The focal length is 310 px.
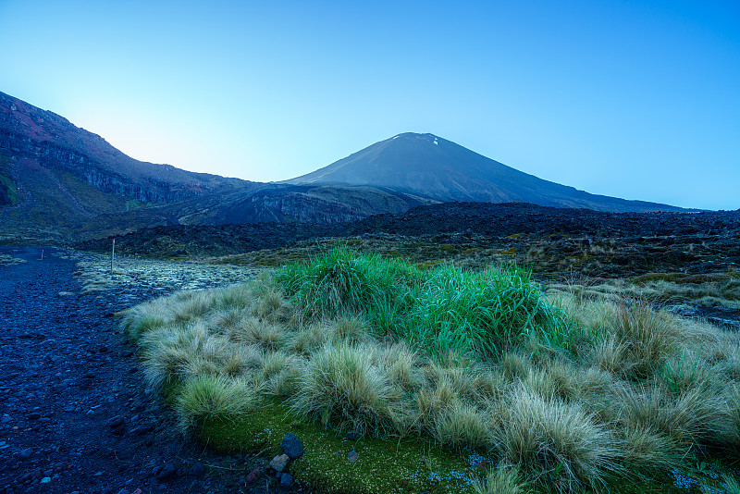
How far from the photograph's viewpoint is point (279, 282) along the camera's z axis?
6.25 metres

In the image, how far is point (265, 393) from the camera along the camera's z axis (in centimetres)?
266

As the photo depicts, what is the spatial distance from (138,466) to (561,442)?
103 inches

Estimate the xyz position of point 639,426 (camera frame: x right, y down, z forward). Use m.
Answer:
(1.63, 1.09, 1.90)

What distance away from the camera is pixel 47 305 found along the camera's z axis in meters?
6.97

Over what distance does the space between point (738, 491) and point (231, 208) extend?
7201 centimetres

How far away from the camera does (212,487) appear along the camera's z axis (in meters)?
1.85

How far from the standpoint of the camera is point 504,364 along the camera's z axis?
9.71 ft

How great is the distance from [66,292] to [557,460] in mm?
11632

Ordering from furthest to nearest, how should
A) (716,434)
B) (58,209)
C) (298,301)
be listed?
1. (58,209)
2. (298,301)
3. (716,434)

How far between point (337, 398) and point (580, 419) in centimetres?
155

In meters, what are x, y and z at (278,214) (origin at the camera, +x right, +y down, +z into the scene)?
(-17.99, -6.48, 62.00)

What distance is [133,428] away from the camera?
2.47 m

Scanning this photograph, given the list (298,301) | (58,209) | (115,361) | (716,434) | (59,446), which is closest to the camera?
(716,434)

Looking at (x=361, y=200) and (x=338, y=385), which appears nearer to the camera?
(x=338, y=385)

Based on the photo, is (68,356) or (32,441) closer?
(32,441)

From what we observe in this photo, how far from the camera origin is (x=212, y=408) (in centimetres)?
233

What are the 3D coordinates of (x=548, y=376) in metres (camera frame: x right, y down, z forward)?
(1.41, 1.02, 2.48)

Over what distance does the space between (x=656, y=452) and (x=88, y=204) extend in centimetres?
9728

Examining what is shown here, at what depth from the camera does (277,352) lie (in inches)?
128

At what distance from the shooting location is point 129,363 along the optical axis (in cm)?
384

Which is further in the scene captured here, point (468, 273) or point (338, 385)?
point (468, 273)

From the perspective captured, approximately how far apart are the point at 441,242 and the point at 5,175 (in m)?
89.8
